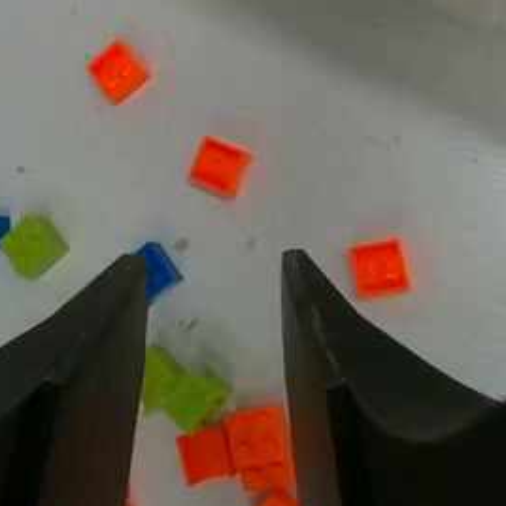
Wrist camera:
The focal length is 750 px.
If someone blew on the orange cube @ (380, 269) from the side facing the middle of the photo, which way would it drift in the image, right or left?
right
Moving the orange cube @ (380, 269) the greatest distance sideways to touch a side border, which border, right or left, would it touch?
left
